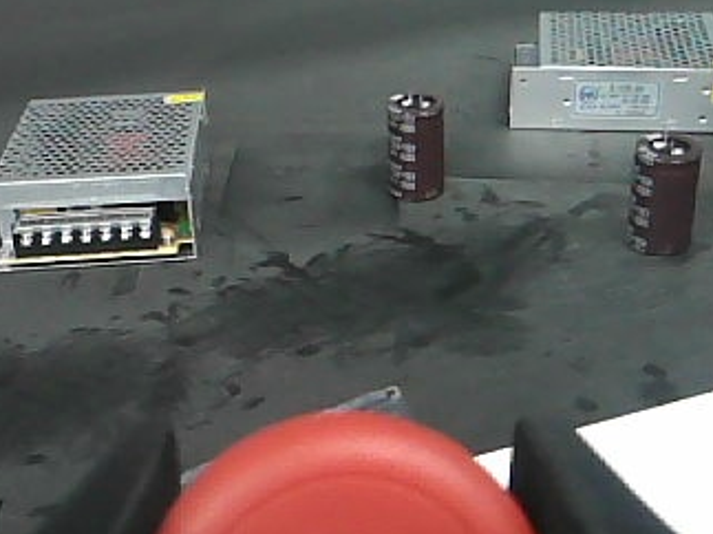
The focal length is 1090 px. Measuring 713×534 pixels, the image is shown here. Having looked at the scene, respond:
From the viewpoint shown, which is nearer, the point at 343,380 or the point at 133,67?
the point at 343,380

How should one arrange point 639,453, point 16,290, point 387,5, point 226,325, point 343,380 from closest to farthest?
point 639,453, point 343,380, point 226,325, point 16,290, point 387,5

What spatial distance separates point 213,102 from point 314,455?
2.033 feet

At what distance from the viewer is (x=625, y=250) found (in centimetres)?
52.1

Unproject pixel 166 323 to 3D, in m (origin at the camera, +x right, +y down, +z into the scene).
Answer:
(-0.084, 0.025, 0.484)

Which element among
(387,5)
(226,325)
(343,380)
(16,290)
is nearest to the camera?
(343,380)

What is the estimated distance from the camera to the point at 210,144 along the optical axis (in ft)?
2.116

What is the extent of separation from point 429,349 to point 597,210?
0.147 m

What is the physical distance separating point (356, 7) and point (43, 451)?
52.9cm

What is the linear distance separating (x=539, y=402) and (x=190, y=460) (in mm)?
135

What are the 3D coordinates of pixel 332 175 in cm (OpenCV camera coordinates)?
(-1.3, -5.1, 60.3)

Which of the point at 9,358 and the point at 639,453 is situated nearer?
the point at 639,453

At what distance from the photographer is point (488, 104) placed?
0.676 metres

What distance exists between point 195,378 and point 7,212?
144 millimetres

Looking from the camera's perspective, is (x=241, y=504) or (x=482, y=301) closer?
(x=241, y=504)

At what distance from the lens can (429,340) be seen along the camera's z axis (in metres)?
0.465

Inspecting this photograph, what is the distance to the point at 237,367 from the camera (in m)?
0.455

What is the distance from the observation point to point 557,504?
0.100m

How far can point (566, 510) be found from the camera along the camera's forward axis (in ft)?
0.320

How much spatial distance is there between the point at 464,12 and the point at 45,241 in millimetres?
428

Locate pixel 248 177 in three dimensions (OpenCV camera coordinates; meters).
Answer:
(-0.060, -0.050, 0.604)

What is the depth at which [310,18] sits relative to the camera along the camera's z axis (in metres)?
0.835

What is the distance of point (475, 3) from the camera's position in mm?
852
